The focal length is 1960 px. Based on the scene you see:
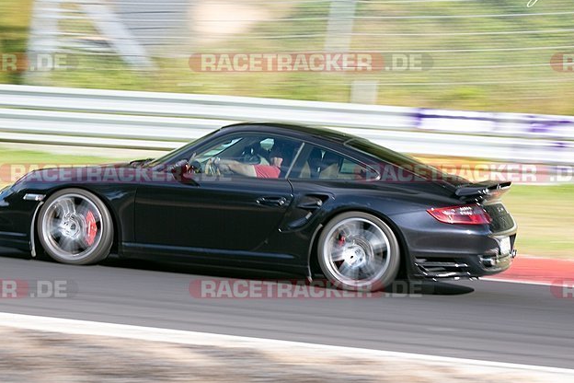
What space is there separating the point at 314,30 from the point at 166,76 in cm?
407

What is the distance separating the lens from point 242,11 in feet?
124

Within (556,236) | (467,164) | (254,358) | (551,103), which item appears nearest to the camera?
(254,358)

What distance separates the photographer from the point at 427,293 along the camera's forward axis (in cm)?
1574

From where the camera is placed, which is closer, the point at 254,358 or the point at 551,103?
the point at 254,358

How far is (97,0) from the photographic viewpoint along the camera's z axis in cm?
3652

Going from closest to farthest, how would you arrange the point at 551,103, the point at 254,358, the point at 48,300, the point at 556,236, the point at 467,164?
the point at 254,358 → the point at 48,300 → the point at 556,236 → the point at 467,164 → the point at 551,103

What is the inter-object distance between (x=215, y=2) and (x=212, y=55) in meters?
2.27

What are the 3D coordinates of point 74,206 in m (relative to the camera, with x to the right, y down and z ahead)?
(-1.71, 0.12, 15.78)

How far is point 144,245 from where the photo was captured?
1547cm

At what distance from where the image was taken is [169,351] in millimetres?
10911

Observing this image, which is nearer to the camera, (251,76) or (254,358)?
(254,358)

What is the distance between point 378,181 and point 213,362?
4664 mm

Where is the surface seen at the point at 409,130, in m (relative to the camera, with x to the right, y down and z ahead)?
(1.72, -0.86, 27.38)

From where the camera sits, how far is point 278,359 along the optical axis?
1087cm

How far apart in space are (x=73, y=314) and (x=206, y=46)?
79.5 feet

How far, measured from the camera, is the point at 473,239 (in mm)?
14556

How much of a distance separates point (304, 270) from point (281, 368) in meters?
4.53

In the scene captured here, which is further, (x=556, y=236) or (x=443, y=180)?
(x=556, y=236)

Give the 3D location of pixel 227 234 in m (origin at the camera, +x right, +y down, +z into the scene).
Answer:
(-0.46, 0.33, 15.12)

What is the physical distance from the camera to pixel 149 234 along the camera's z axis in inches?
607

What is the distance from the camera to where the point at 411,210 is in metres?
14.6

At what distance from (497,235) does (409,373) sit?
4.48 metres
